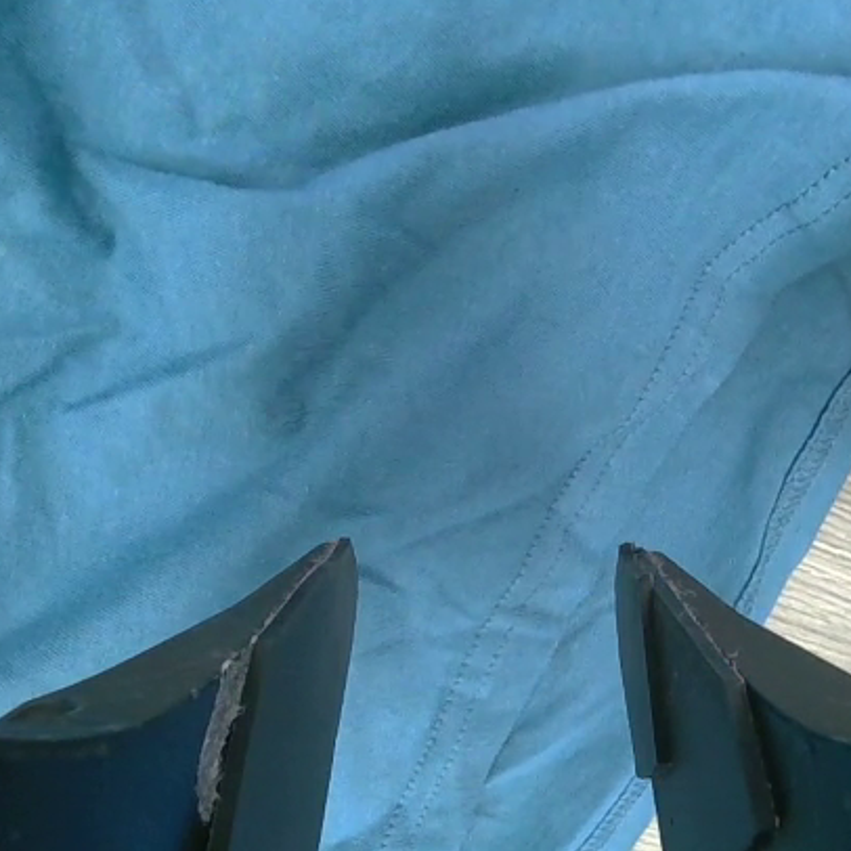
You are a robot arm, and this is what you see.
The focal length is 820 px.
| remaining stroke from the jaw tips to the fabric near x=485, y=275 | 5.7 cm. |
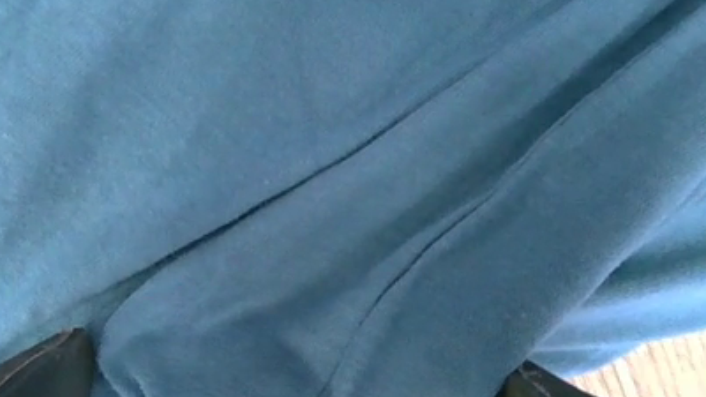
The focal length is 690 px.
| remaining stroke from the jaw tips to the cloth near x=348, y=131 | 2.3 cm. |
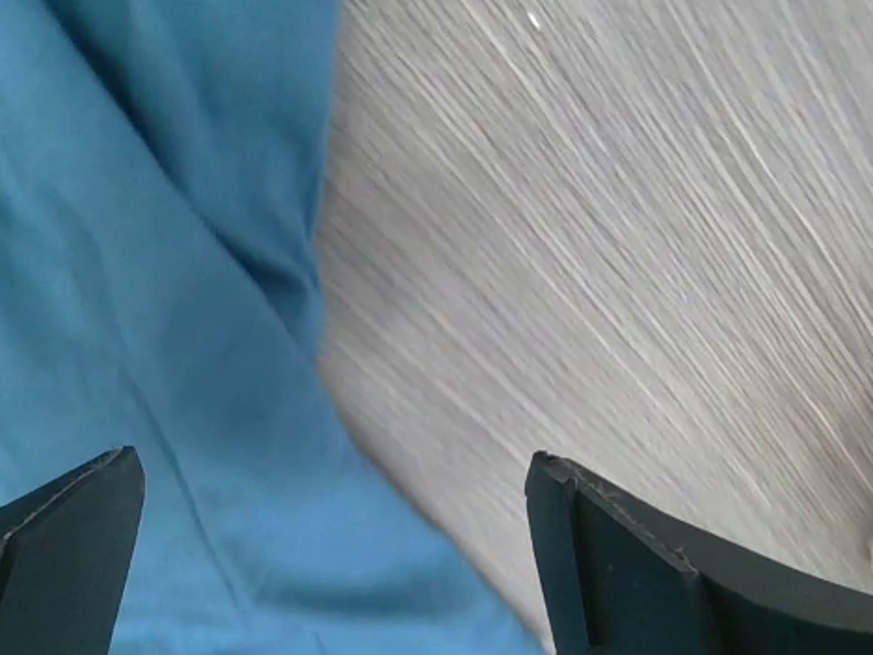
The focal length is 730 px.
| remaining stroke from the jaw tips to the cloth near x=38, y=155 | 6.4 cm. |
